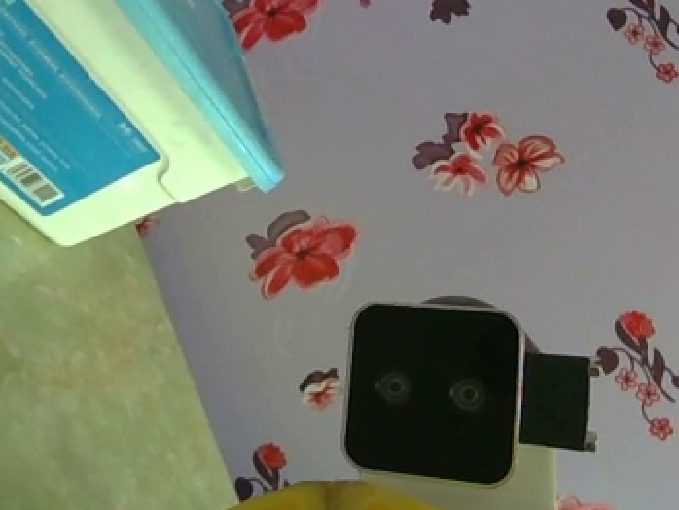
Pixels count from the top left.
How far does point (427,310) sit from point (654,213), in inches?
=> Approximately 24.5in.
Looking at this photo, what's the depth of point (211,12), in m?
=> Its depth is about 0.617m.
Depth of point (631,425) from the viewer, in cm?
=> Estimated at 71.2cm.
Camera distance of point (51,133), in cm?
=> Somewhere near 49.2cm.
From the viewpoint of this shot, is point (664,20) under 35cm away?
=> No.
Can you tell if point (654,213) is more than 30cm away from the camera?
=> Yes.
